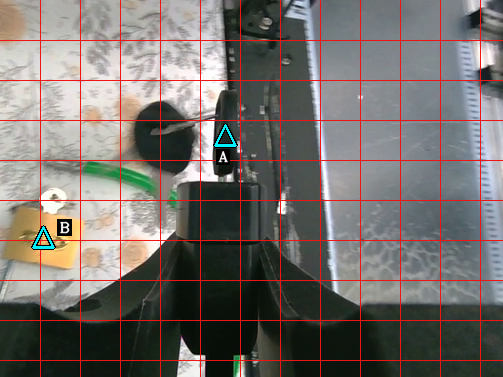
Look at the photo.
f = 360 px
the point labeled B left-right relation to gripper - Left
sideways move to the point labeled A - Right 0.2 cm
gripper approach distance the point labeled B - 8.6 cm
